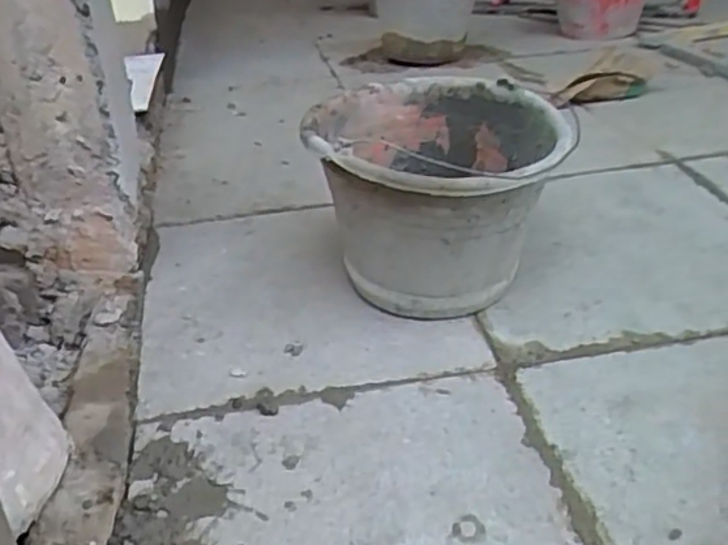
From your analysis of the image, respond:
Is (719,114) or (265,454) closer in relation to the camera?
(265,454)

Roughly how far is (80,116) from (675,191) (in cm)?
77.1

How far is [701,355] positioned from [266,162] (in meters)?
0.759

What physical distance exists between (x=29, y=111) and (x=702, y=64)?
128.4 cm

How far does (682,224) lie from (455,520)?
0.562 meters

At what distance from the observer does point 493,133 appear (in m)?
0.897

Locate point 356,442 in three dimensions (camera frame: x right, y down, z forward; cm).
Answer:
(-0.6, 15.2, 69.6)

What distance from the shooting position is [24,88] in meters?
0.855

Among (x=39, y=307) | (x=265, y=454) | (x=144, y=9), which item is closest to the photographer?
(x=265, y=454)

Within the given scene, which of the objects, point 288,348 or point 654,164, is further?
point 654,164

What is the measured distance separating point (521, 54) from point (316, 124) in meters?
1.069

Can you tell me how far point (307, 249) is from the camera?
3.295 ft

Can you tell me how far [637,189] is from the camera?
1.066 m

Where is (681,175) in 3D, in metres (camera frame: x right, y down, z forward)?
(0.451, -0.138, 1.107)

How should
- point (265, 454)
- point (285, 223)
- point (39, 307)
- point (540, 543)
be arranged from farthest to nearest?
point (285, 223) > point (39, 307) > point (265, 454) > point (540, 543)

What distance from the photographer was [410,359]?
800mm

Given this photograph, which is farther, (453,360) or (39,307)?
(39,307)

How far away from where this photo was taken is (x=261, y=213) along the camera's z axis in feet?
3.597

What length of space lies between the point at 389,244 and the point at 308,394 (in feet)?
0.557

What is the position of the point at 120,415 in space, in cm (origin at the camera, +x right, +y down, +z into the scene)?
(-22.9, 13.4, 73.4)

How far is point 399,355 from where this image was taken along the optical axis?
805 mm

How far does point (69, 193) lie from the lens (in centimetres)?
90.4

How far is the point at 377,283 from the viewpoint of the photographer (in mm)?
836
